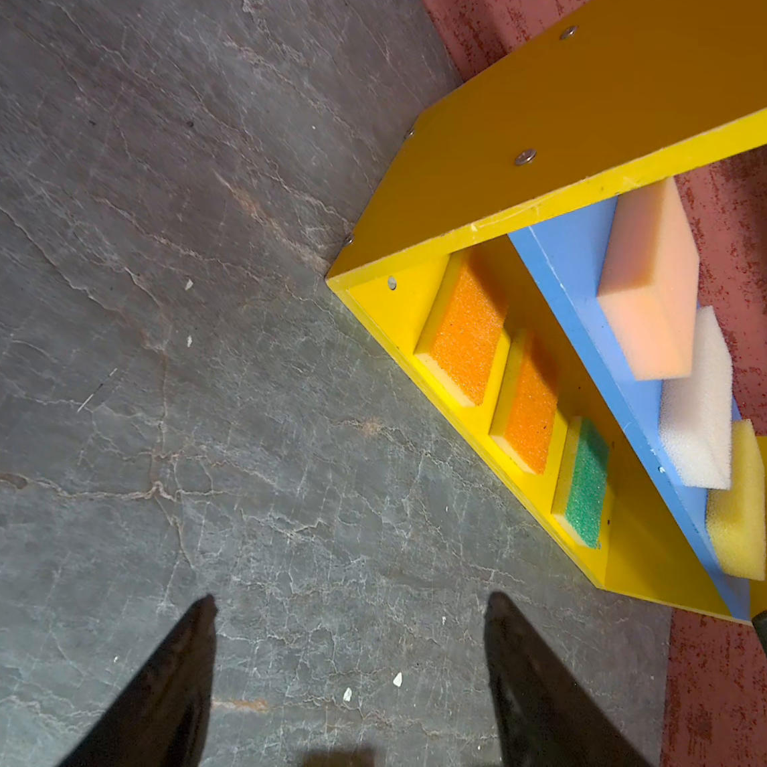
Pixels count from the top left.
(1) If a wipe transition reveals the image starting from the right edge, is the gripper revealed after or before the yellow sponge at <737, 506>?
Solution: After
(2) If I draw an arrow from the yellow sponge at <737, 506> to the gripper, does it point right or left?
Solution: Left
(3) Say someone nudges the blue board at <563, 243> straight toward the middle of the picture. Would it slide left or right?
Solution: Left
